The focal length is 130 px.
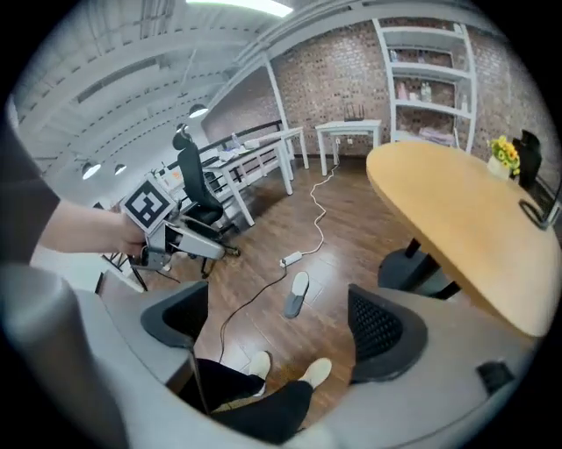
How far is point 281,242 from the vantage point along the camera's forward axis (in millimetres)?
1519

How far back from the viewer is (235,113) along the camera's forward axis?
3.826 meters

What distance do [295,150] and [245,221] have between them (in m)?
2.675

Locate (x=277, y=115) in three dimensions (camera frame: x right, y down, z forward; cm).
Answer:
(-6.8, -290.2, 301.4)

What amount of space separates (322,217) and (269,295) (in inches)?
42.98

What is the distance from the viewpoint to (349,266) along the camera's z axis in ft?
3.549

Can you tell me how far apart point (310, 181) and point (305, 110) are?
1917 mm

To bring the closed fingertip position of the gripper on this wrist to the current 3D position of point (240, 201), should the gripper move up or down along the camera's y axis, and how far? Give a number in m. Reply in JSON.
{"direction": "up", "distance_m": 0.322}

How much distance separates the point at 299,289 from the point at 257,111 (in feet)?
15.058

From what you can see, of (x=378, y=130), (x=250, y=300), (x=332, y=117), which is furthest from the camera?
(x=332, y=117)

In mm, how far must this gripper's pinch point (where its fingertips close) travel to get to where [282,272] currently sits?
1211

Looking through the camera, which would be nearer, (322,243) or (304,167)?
(322,243)

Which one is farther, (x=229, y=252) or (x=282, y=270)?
(x=229, y=252)

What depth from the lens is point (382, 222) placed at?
1.284 meters

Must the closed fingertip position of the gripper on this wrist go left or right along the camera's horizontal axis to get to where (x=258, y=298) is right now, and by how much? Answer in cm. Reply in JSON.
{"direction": "left", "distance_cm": 19.1}

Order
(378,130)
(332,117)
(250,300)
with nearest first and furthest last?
(250,300) < (378,130) < (332,117)

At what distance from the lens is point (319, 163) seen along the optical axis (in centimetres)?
290.4

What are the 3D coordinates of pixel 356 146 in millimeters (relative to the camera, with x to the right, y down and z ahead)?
(1646, -1628, 2395)

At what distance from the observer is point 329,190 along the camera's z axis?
1.996 m

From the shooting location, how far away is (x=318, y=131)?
1.866 m

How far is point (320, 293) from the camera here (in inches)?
38.89

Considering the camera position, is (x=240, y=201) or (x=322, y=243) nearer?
(x=322, y=243)

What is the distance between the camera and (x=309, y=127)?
9.202 feet

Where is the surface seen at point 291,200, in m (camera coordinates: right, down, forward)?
(0.170, -0.352, 2.090)

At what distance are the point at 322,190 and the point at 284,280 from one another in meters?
1.502

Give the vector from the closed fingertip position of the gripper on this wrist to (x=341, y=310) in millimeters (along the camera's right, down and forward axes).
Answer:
(467, 613, 740)

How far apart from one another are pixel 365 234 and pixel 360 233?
0.184 ft
